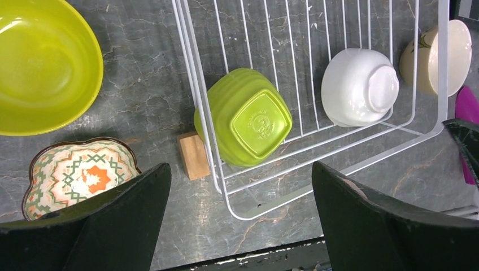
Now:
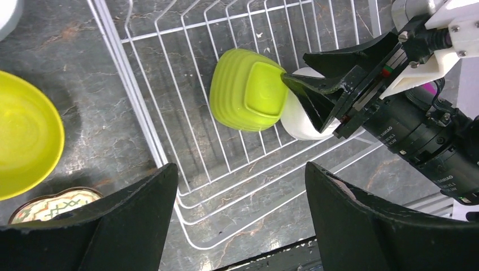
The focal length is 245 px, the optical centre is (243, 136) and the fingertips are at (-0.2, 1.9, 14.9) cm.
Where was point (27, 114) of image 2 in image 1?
[63, 51]
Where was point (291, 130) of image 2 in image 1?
[332, 114]
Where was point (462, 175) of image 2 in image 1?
out of view
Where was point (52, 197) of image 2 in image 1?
[80, 144]
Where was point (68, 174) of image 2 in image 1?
[95, 125]
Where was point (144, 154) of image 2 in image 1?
[177, 117]
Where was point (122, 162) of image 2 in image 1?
[153, 121]
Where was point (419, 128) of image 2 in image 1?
out of view
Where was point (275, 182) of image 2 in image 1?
[304, 168]
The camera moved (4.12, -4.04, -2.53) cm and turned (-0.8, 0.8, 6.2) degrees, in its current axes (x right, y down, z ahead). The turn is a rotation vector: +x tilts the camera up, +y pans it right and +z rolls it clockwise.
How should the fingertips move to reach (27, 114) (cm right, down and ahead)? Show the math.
Match in image 1: (63, 51)
Lens distortion: small
Without the rotation = (63, 51) rotated by (0.8, -0.8, -6.2) degrees = (48, 67)
Shift in y = 67 − 114 = -47 px
Pixels from centre = 67 − 136 = -69 px
Depth = (focal length × move down − pixels from centre × move ahead) / shift = (245 × (-4.04) − (-69) × (-2.53)) / (-47) = (-989.8 − 174.57) / (-47) = -1164.37 / (-47) = 24.8 cm
Right of the camera ≈ -22.2 cm
Down from the camera ≈ -2.2 cm
Offset = (right, down, depth) − fingertips = (-22.2, -2.2, 24.8) − (-0.2, 1.9, 14.9) = (-22.0, -4.1, 9.9) cm
Would the fingertips close on that exact spot? no
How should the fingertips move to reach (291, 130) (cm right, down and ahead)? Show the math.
Match in image 1: (332, 114)
Lens distortion: small
Without the rotation = (332, 114) rotated by (0.8, -0.8, -6.2) degrees = (325, 101)
Shift in x = 325 − 291 = 34 px
Pixels from centre = 325 − 243 = 82 px
Depth = (focal length × move right − pixels from centre × move ahead) / shift = (245 × 4.12 − 82 × (-2.53)) / 34 = (1009.4 − (-207.46)) / 34 = 1216.86 / 34 = 35.8 cm
Right of the camera = (x − centre x) × depth / focal length = (291 − 243) × 35.8 / 245 = 7.0 cm
Down from the camera = (y − centre y) × depth / focal length = (130 − 136) × 35.8 / 245 = -0.9 cm
Offset = (right, down, depth) − fingertips = (7.0, -0.9, 35.8) − (-0.2, 1.9, 14.9) = (7.2, -2.8, 20.9) cm
Would the fingertips close on that exact spot? no
